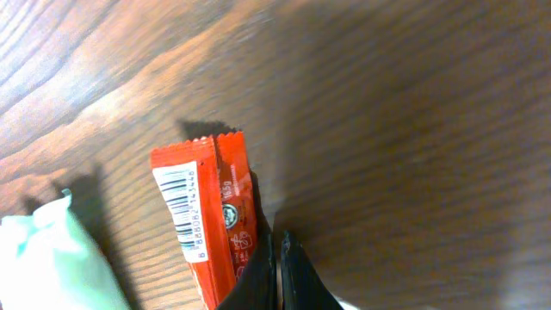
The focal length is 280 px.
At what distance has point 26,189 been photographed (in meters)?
0.17

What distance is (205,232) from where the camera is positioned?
9.0 centimetres

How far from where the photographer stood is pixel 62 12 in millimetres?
133

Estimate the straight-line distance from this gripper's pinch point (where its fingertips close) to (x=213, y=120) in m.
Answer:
0.05

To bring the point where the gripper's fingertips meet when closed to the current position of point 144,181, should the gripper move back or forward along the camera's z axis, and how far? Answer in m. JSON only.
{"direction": "forward", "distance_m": 0.029}

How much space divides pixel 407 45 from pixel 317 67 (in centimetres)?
2.5

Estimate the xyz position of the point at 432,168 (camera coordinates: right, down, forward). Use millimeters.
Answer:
(44, 4, 76)

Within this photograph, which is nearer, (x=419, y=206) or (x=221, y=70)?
(x=419, y=206)

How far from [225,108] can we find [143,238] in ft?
0.25

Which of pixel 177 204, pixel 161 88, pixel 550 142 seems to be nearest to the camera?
pixel 550 142

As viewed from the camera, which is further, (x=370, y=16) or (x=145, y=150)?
(x=145, y=150)

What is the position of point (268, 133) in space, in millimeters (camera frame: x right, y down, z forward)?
(-2, -7, 95)

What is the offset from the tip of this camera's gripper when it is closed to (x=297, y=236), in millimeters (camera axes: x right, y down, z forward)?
(9, -7, 1)

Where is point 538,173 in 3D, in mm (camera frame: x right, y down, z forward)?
(64, 5, 67)

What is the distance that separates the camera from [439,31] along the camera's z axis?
7.1 centimetres

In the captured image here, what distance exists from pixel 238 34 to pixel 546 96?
0.09m

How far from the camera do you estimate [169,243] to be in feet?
0.40

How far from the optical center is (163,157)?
9.4cm

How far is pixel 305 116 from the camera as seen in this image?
0.292 ft

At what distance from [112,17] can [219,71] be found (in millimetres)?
61

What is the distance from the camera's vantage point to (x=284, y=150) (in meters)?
0.09

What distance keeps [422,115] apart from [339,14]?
0.122ft

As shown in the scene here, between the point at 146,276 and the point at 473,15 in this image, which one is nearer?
the point at 473,15

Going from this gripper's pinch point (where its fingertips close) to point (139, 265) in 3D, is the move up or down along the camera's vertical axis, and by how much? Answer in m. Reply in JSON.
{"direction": "down", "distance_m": 0.019}

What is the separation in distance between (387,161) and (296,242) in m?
0.04

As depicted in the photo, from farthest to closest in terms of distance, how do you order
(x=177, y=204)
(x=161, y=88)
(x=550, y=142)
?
(x=161, y=88) > (x=177, y=204) > (x=550, y=142)

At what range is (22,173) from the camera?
16.7 centimetres
